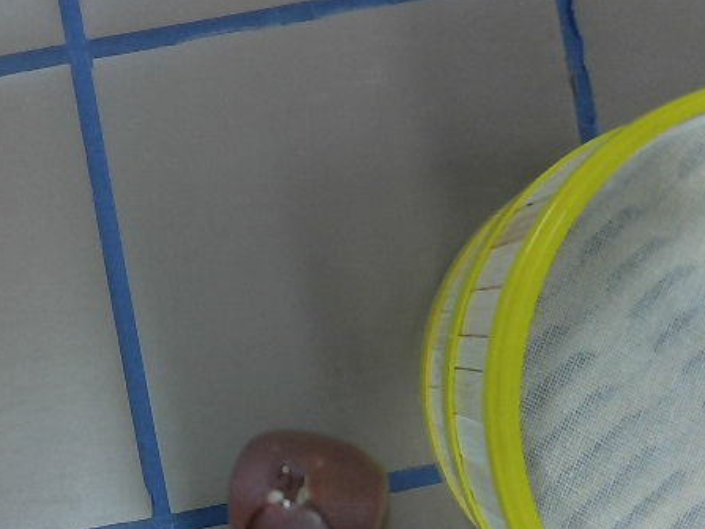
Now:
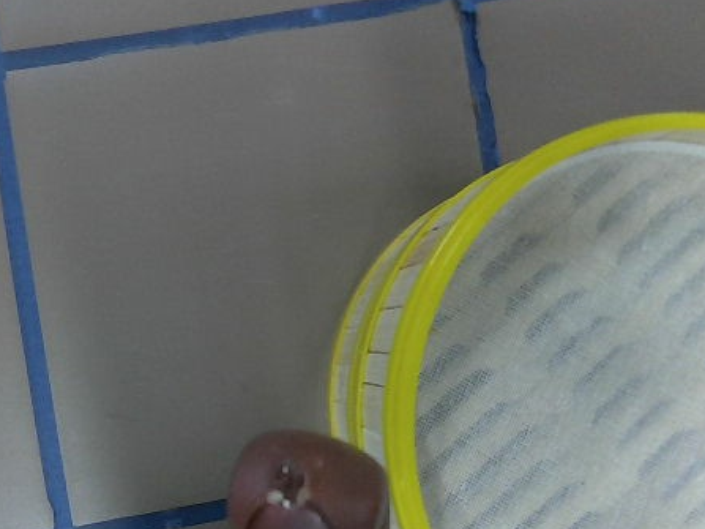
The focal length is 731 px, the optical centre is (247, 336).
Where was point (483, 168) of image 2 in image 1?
[582, 141]
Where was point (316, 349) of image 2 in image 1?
[409, 334]
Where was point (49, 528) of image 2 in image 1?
[147, 515]
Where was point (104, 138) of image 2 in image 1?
[193, 124]
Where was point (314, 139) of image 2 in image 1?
[405, 120]
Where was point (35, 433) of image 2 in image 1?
[130, 421]
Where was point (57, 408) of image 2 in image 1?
[152, 396]
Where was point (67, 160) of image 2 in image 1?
[155, 147]
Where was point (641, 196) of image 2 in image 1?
out of view
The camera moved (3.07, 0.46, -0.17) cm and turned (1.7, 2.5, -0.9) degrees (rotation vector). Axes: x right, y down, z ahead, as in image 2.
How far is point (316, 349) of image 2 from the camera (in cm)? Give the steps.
Same point in image 1: (409, 334)
Lens distortion: small
Corrected for the turn = (409, 334) rotated by (-1.7, -2.5, 0.9) degrees = (376, 358)
Shift in x = 376 - 316 = 60 px
Pixels from centre = 376 - 247 = 129 px
Depth = (focal length · move right - pixels from centre · move ahead) / shift = (731 · 3.07 - 129 · (-0.17)) / 60 = (2244.17 - (-21.93)) / 60 = 2266.1 / 60 = 37.8 cm
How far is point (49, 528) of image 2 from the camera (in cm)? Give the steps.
Same point in image 1: (147, 515)
Lens distortion: small
Corrected for the turn = (147, 515) rotated by (-1.7, -2.5, 0.9) degrees = (110, 538)
Shift in x = 110 - 49 = 61 px
Pixels from centre = 110 - 247 = -137 px
Depth = (focal length · move right - pixels from centre · move ahead) / shift = (731 · 3.07 - (-137) · (-0.17)) / 61 = (2244.17 - 23.29) / 61 = 2220.88 / 61 = 36.4 cm
